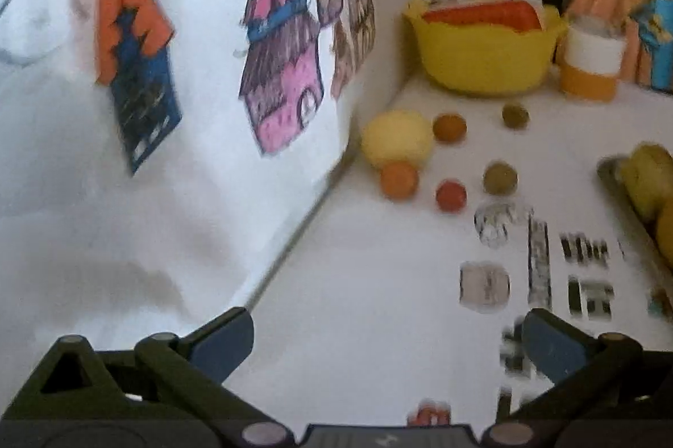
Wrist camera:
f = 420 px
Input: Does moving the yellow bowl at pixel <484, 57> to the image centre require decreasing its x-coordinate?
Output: yes
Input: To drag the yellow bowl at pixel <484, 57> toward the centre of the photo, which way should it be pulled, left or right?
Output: left
